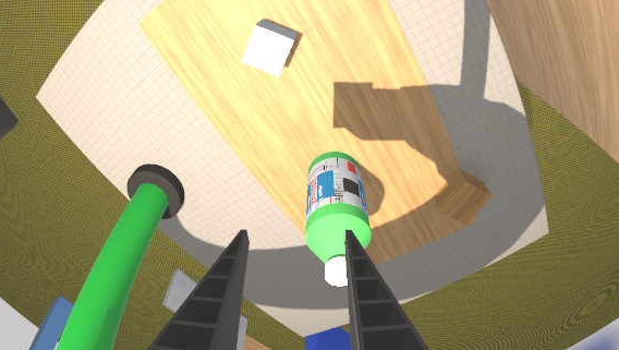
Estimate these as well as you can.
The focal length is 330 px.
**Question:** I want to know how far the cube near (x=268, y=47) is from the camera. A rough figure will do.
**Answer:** Around 309 mm

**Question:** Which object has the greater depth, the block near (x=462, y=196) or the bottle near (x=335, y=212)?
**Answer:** The block

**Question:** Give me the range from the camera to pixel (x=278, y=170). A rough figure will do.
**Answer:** Around 443 mm

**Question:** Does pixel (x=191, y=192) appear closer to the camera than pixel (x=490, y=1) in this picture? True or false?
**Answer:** True

